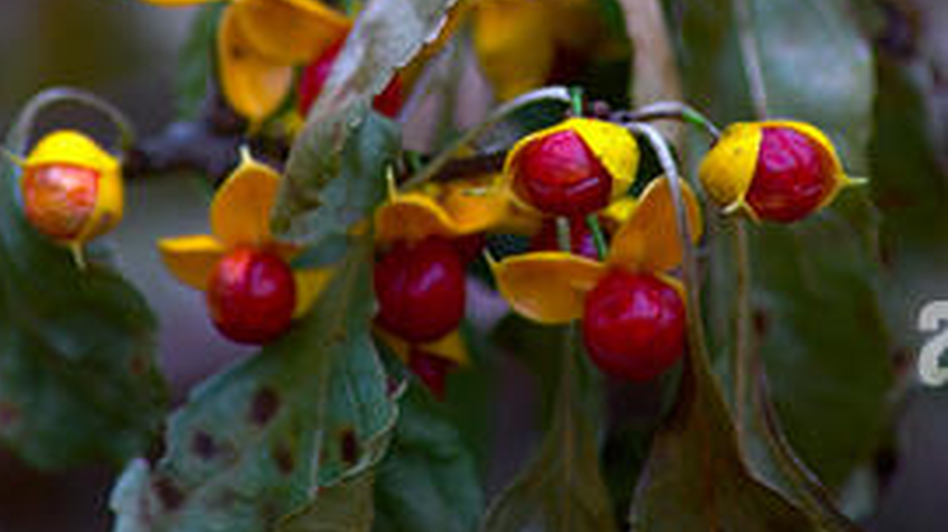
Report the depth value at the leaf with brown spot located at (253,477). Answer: Roughly 21.1 cm.
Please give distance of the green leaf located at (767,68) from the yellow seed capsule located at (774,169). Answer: Roughly 3.3 cm.
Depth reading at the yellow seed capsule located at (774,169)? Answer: Looks like 19.5 cm.
